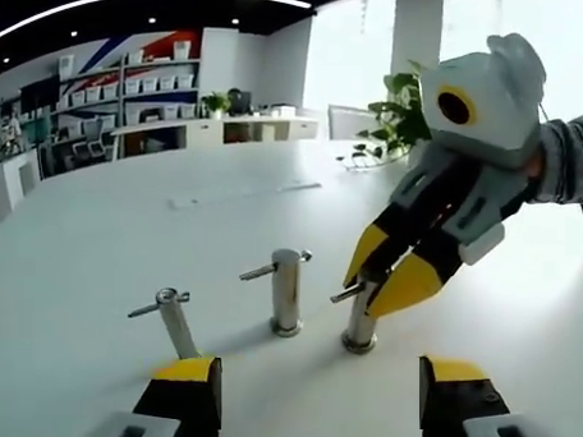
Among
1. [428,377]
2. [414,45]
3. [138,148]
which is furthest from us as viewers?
[138,148]

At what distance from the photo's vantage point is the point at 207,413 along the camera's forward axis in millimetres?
67

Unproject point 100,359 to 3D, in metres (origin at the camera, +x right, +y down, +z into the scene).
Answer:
(-0.149, 0.102, 0.147)

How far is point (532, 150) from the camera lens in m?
0.112

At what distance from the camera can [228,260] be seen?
0.286m

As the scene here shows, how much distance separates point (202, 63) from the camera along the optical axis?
14.607 ft

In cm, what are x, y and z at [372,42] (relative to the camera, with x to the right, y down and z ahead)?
(99.0, -232.7, 288.7)

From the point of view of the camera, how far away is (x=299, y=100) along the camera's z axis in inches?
174.39

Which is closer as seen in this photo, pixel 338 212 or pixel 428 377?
pixel 428 377

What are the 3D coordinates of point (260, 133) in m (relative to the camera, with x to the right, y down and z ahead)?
(-0.437, -1.162, 3.566)

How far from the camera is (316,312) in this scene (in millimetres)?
219

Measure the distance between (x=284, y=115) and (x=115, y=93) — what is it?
3.111 meters

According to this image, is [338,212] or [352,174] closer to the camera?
[338,212]

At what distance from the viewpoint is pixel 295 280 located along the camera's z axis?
17.7 cm

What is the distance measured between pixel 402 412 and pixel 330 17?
472.1 cm

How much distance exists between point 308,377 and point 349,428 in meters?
0.046

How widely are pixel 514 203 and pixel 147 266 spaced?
0.332 metres

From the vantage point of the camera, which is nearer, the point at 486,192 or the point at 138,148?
the point at 486,192

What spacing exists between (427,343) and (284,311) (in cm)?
12.0

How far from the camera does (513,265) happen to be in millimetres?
294

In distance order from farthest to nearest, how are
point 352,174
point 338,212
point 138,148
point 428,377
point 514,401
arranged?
point 138,148 > point 352,174 > point 338,212 > point 514,401 > point 428,377

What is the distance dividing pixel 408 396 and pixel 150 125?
346.4cm

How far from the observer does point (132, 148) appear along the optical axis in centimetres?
399.6
